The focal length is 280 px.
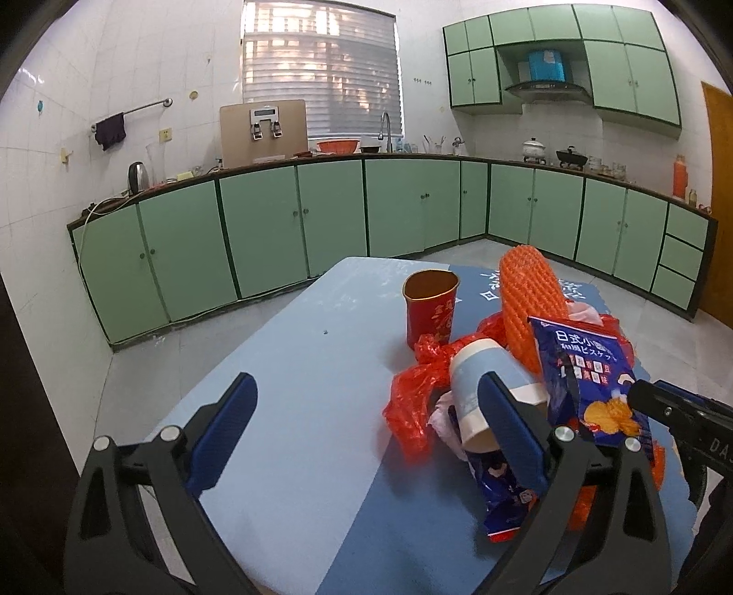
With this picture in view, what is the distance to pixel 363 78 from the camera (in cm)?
186.6

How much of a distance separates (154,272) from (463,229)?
235.1cm

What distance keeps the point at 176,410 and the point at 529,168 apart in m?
2.621

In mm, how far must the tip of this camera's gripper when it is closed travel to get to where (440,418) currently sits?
112

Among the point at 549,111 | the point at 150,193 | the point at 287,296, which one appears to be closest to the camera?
the point at 150,193

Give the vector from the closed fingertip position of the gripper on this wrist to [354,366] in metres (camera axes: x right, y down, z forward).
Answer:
(-0.016, 0.040, 0.185)

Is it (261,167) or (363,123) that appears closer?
(261,167)

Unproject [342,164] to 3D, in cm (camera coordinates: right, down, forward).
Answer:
(-15.6, -81.7, 154.4)

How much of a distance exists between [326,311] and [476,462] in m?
0.316

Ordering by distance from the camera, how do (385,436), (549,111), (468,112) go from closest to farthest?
(385,436), (549,111), (468,112)

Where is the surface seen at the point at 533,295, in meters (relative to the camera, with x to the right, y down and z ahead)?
(0.144, -0.004, 0.217)

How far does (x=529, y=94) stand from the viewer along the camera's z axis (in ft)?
5.830

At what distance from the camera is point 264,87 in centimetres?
150.6

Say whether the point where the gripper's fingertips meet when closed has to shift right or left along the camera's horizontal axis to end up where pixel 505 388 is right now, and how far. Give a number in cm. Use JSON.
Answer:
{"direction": "right", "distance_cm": 5.2}

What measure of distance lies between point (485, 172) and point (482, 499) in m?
2.684

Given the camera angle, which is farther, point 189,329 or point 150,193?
point 189,329

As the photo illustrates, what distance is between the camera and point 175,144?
1.326 meters

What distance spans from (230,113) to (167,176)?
60.2 centimetres

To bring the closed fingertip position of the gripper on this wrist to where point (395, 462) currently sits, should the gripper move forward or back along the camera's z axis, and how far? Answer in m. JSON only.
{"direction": "forward", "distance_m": 0.071}

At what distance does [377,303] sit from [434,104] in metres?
2.817

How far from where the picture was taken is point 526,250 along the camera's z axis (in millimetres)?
261

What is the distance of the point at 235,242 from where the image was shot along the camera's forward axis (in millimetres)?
1387

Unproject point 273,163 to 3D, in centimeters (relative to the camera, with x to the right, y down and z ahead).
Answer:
(-51.7, -73.9, 133.1)

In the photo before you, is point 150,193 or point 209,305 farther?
point 209,305

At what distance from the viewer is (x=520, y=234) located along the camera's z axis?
223.8cm

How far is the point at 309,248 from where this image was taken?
164.8 cm

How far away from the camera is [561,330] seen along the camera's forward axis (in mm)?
162
